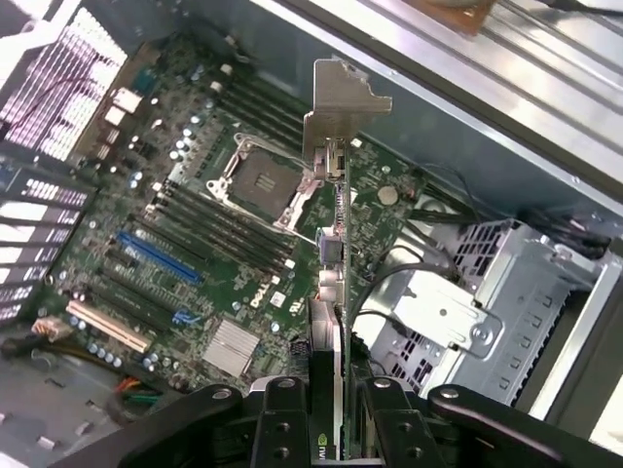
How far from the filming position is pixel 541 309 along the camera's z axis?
31.0 centimetres

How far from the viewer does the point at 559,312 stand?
1.038 ft

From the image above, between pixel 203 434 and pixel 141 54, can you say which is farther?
pixel 141 54

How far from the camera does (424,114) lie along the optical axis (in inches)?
10.53

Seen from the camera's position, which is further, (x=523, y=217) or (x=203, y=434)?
(x=523, y=217)

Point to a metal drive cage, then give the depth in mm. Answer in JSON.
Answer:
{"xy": [458, 316], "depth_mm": 307}

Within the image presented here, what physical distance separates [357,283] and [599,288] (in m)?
0.199

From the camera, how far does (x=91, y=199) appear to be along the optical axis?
37.8 centimetres

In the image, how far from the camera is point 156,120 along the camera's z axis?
15.21 inches

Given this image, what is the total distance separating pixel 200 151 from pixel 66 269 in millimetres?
178

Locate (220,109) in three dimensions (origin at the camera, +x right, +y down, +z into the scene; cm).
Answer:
(-9.2, -13.0, 38.8)

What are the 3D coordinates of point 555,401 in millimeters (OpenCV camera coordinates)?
(155, 103, 240)

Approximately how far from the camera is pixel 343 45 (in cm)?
24.4

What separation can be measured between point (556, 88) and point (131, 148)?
46.4cm

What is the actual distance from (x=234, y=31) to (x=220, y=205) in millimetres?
157

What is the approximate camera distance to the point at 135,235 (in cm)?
38.1

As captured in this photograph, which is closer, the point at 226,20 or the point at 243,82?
the point at 226,20

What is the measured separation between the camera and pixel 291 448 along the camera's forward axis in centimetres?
7.4
